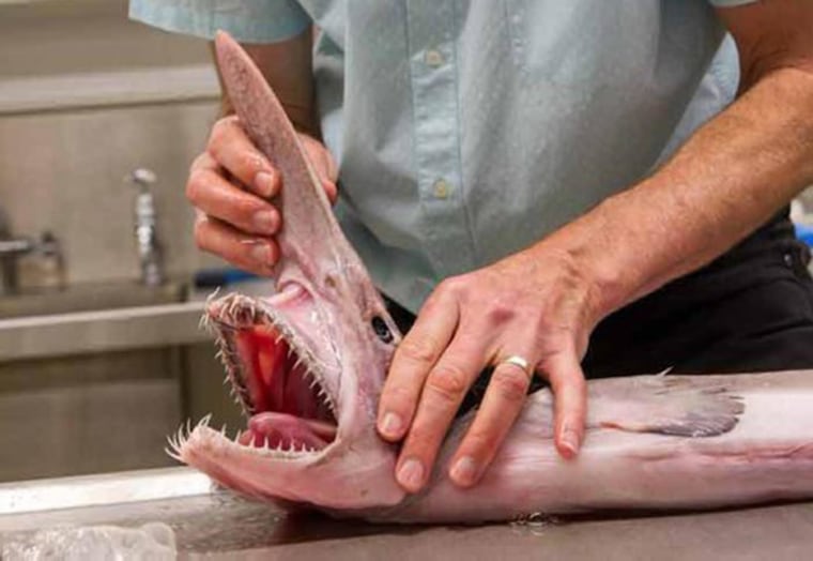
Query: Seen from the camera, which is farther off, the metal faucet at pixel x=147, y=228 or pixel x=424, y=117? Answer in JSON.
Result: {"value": "metal faucet at pixel x=147, y=228"}
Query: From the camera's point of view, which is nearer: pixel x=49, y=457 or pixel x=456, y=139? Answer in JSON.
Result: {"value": "pixel x=456, y=139"}
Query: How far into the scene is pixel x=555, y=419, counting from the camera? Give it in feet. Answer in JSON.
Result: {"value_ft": 4.2}
